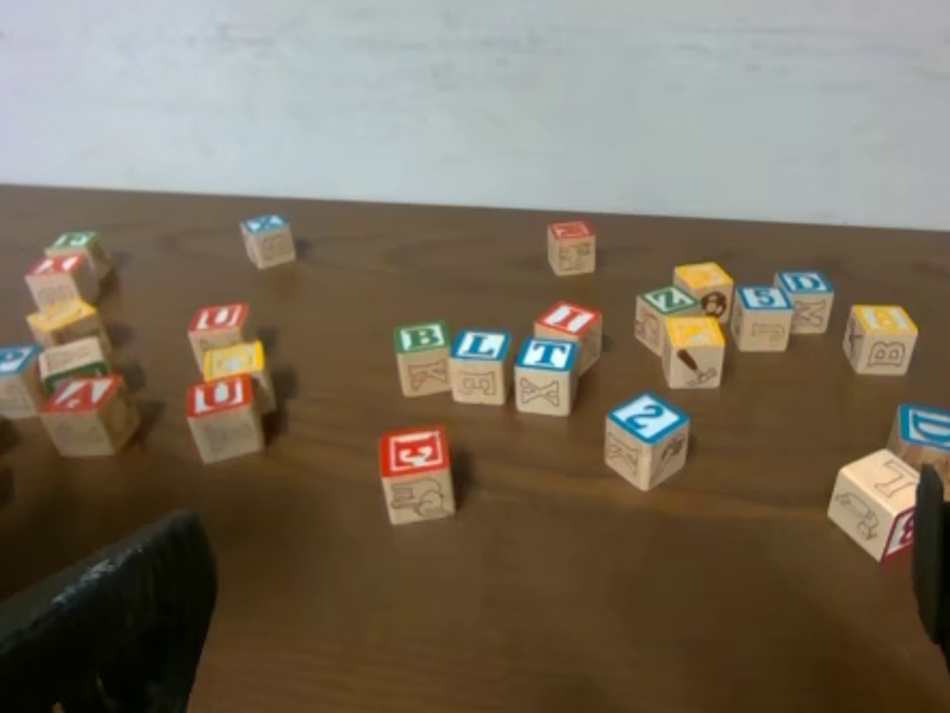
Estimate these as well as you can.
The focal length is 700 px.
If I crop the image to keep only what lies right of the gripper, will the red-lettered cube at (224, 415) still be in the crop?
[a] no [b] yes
[a]
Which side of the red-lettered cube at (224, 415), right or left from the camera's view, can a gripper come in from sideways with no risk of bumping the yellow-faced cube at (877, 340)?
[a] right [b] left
[b]
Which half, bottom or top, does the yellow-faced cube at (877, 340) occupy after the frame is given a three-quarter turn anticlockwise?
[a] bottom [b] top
[a]
